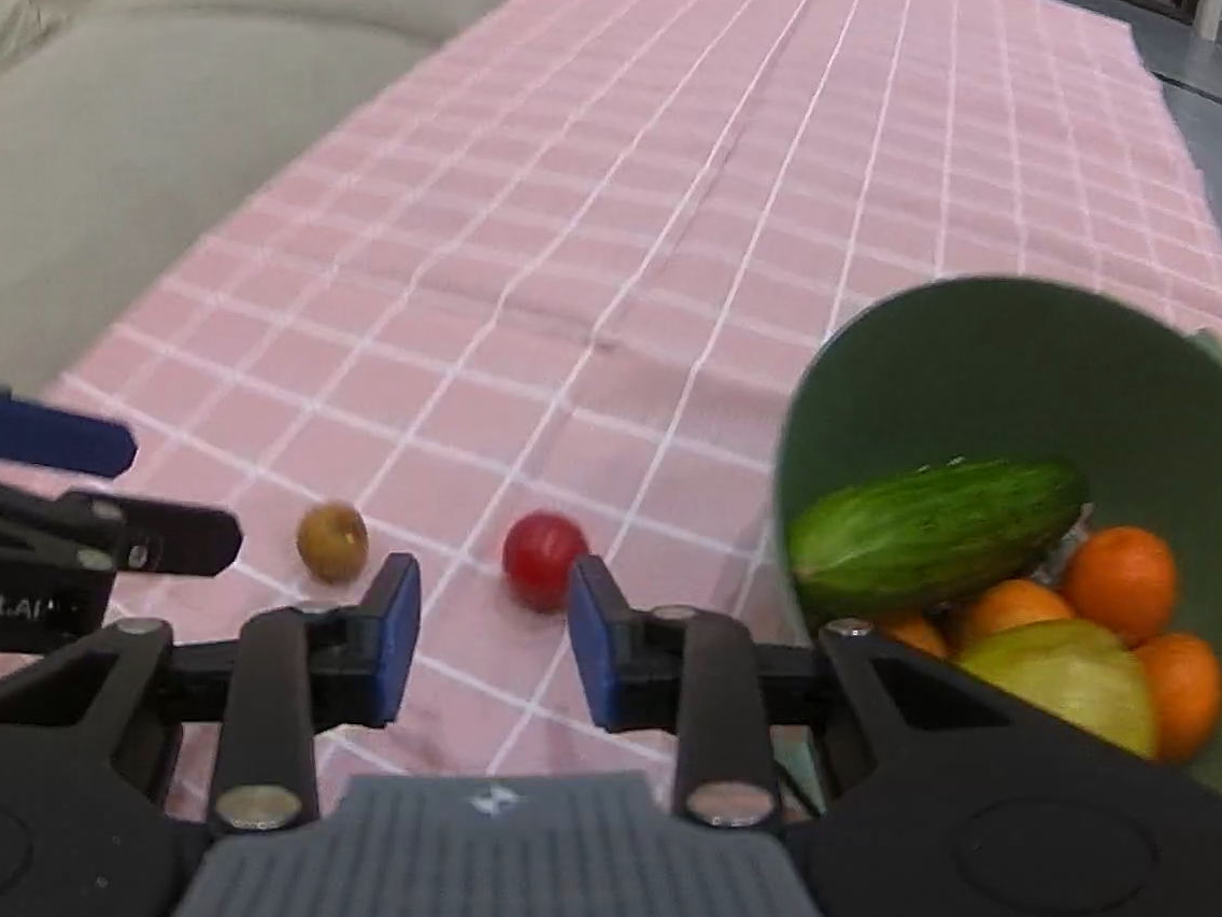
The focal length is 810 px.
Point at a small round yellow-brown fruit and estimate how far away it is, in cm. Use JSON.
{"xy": [332, 530], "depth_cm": 26.3}
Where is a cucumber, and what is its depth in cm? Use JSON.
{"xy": [929, 534], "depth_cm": 17.1}
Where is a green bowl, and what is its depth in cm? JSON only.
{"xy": [978, 369], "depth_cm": 23.9}
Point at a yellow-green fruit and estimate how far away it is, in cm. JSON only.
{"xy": [1074, 671], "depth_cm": 13.4}
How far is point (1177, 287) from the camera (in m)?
0.330
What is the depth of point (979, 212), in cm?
38.7
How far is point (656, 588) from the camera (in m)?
0.256
